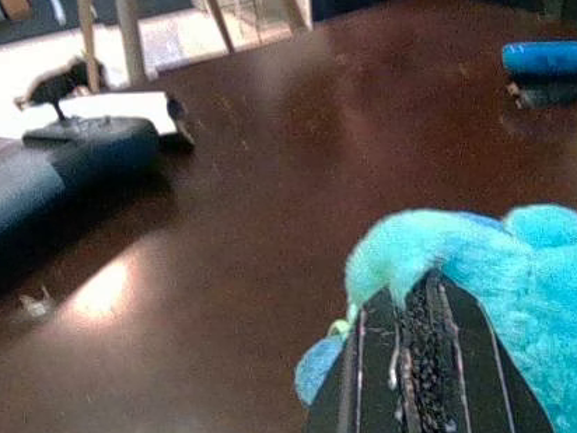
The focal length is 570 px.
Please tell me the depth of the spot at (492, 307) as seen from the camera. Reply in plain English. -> From the viewpoint of this photo, the spot at (492, 307) is 10.7 centimeters away.
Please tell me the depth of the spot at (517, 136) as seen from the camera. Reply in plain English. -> From the viewpoint of this photo, the spot at (517, 136) is 37.0 centimeters away.
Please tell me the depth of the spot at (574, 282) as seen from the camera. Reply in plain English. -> From the viewpoint of this photo, the spot at (574, 282) is 11.0 centimeters away.
